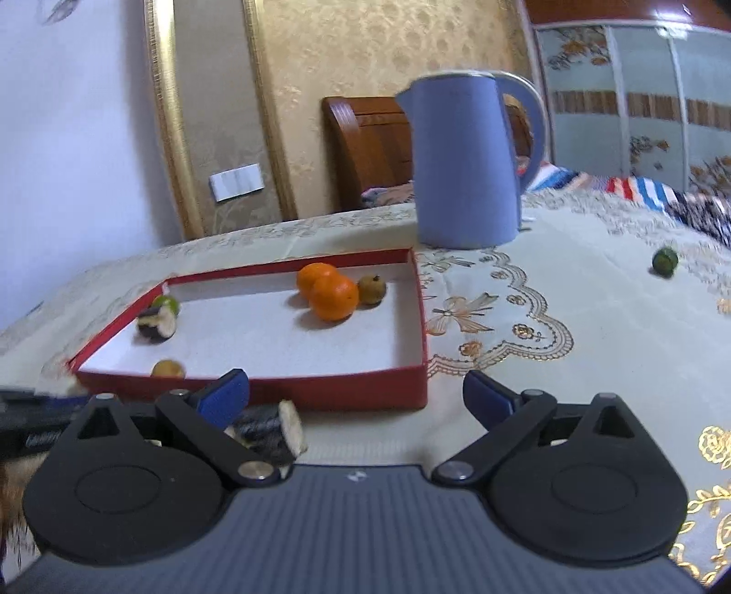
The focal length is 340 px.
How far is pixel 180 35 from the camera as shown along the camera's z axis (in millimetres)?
779

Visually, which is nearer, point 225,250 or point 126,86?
point 225,250

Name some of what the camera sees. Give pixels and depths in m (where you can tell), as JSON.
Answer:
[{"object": "blue kettle", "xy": [465, 160], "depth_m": 0.390}, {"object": "cut chunk", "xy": [269, 431], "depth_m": 0.161}, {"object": "small green fruit", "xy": [664, 261]}, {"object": "tray", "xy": [343, 395], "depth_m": 0.195}]

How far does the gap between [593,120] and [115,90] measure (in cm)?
369.8

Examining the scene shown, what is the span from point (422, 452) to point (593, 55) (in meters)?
3.80

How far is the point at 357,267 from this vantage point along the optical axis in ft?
1.20

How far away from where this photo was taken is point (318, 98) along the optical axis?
47.89 inches

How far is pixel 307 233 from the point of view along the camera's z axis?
60.4 centimetres

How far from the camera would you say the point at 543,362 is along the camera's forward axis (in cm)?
20.7

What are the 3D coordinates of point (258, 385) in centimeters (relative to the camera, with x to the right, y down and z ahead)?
(-5.9, 5.8, 19.7)

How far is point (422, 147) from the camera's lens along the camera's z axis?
0.42 metres

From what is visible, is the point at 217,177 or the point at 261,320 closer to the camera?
the point at 261,320

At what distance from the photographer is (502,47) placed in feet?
6.52

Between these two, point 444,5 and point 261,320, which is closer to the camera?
point 261,320

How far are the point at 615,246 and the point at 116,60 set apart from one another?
1.40 metres

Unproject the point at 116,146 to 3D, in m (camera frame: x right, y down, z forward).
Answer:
(-0.775, -0.464, 0.833)

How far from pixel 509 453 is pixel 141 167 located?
120.5 centimetres

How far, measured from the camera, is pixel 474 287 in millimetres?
323
